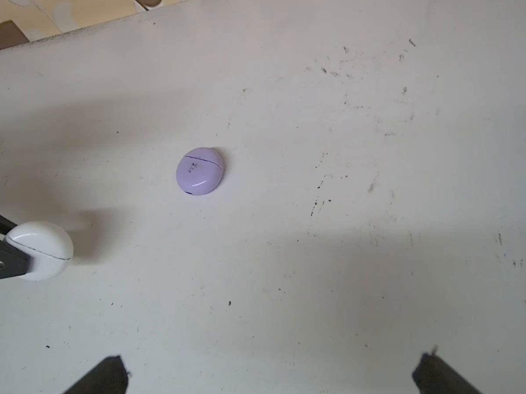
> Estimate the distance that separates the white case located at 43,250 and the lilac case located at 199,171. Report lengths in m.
0.143 meters
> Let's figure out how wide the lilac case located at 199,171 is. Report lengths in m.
0.050 meters
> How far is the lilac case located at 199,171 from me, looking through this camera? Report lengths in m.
0.292 meters
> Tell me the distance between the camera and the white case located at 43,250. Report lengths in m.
0.243 meters
